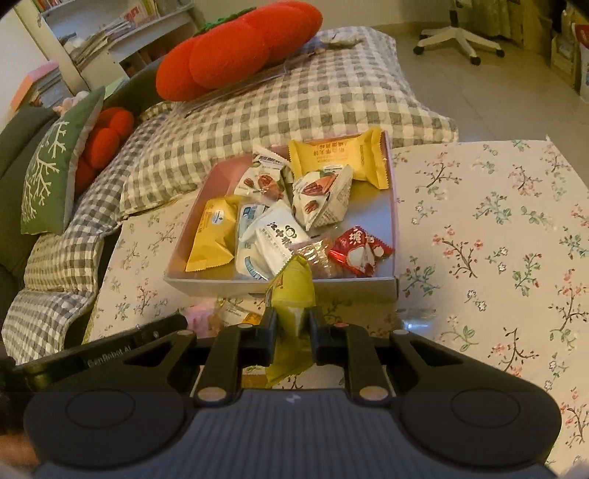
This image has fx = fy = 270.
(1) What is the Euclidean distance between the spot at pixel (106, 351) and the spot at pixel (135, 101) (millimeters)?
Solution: 802
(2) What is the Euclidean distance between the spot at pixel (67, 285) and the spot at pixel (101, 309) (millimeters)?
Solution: 145
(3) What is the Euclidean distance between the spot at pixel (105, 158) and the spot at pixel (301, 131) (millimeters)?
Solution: 532
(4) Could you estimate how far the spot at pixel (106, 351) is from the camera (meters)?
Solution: 0.125
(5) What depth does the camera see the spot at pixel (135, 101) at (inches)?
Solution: 24.9
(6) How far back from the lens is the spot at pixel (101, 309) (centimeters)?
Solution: 36.9
